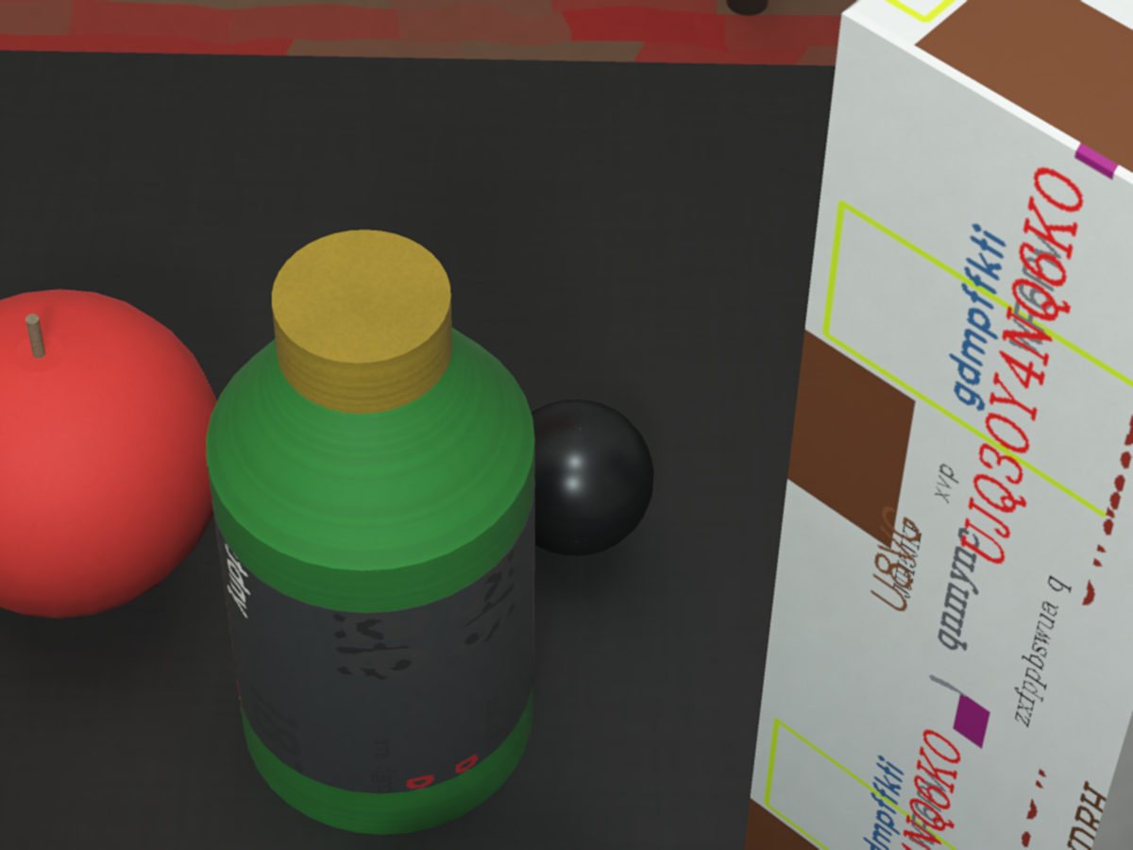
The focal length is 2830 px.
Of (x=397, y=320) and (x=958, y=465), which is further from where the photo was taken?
(x=397, y=320)

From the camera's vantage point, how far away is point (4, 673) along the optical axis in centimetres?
57.5

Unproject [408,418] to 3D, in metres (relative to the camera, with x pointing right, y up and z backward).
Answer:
(-0.027, 0.001, -0.479)

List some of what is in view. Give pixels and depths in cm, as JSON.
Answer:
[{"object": "bottle", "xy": [377, 543], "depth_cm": 48.4}]

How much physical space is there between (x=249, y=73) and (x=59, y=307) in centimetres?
14.5

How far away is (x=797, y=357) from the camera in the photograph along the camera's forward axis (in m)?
0.632

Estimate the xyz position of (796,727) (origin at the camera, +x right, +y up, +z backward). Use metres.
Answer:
(0.041, -0.054, -0.505)

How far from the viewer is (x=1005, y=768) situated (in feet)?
1.523

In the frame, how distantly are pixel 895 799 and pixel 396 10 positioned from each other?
4.702 ft

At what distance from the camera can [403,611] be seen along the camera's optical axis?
496 millimetres

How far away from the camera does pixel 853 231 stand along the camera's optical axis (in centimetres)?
40.7

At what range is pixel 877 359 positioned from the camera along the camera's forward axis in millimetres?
421

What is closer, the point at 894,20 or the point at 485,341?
the point at 894,20

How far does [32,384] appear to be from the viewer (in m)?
0.544

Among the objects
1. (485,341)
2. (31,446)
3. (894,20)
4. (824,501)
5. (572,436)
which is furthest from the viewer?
(485,341)

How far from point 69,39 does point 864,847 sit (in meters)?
1.433

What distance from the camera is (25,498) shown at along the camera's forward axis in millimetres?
540

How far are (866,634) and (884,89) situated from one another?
118mm
